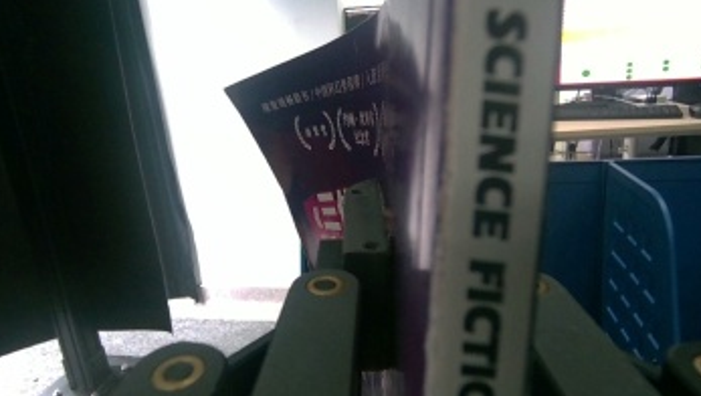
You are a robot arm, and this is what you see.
How far into the scene is the surface at 132,348, counting from the camera in m? 1.62 m.
Checking: how far is the book at 461,251 from the blue divider at 633,259 in m? 0.22 m.
Compute the norm of the vector from the surface at 59,120 to the surface at 134,158. (in m) 0.23 m.
What distance is the book at 461,251 from the camera at in m? 0.05 m.
So how far away from us is the blue divider at 633,259 in this picture in m? 0.22 m.
